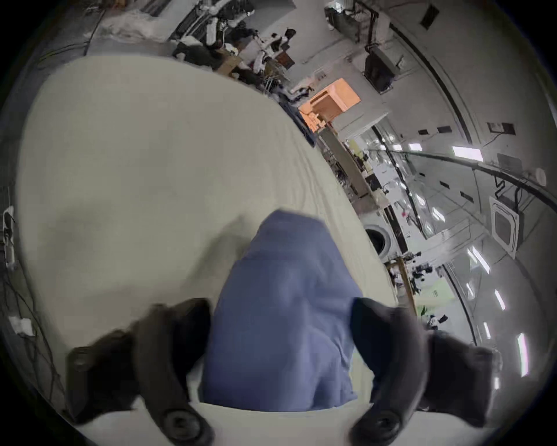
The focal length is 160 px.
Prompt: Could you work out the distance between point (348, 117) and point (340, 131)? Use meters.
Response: About 0.61m

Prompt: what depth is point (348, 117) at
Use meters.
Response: About 4.72m

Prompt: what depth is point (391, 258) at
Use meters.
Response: About 1.46m

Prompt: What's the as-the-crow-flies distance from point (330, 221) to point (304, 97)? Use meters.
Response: About 3.61m

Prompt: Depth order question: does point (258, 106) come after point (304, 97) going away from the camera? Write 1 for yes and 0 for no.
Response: 0

